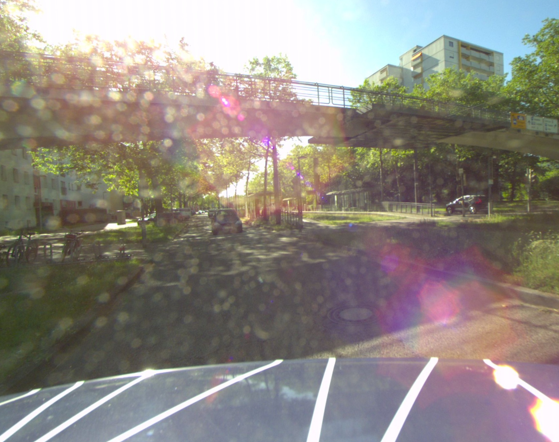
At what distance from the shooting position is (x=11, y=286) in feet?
26.0

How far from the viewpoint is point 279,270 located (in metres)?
8.06

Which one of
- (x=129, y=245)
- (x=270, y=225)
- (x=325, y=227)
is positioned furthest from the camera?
(x=270, y=225)

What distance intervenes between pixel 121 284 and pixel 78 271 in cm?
236

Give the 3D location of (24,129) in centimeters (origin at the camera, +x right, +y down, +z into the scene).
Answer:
(-766, -285, 1082)

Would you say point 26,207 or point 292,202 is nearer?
point 26,207

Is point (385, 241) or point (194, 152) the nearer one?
point (385, 241)

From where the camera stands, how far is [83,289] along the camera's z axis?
6903mm

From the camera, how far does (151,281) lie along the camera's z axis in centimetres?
831

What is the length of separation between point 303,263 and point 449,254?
3.89 m

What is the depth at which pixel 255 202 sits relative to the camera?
2951 cm

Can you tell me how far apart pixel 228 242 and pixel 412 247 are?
388 inches

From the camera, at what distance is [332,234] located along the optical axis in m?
14.9

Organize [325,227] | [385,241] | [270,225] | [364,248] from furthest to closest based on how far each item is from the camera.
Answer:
[270,225] > [325,227] > [385,241] > [364,248]

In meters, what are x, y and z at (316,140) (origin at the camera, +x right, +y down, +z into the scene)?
(2.29, -4.69, 17.26)

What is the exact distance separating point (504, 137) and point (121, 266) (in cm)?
2239

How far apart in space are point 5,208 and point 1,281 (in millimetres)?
31451

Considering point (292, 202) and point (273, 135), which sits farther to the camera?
point (292, 202)

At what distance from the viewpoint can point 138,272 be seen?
8.96m

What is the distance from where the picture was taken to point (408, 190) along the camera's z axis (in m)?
55.3

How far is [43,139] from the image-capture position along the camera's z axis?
36.0ft

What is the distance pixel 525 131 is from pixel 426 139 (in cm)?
720

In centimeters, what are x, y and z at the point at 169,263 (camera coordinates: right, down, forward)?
(-350, 138, 1099)
